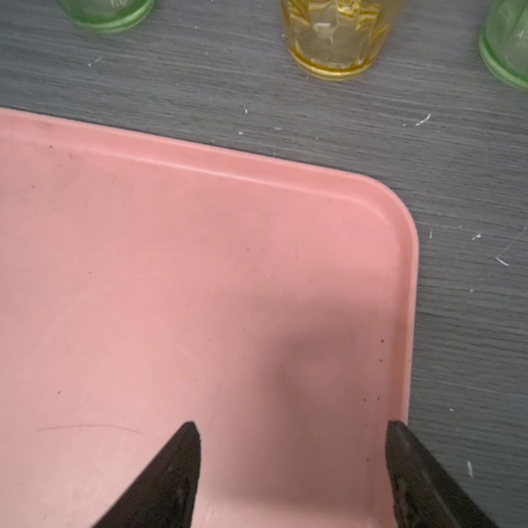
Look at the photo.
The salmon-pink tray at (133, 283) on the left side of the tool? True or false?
true

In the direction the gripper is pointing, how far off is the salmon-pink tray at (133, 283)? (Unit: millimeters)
67mm

